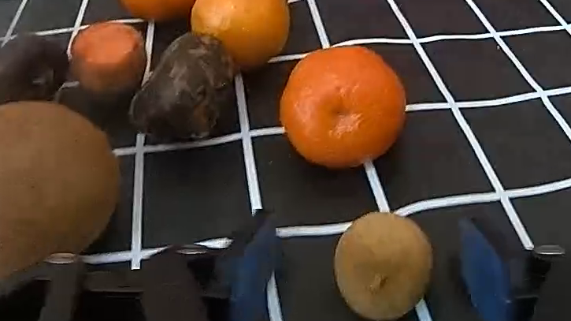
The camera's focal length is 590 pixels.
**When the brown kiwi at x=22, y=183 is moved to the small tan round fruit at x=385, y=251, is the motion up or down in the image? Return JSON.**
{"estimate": "down"}

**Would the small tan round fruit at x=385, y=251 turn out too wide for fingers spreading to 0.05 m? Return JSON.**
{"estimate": false}

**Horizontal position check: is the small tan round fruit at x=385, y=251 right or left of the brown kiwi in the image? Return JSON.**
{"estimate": "right"}

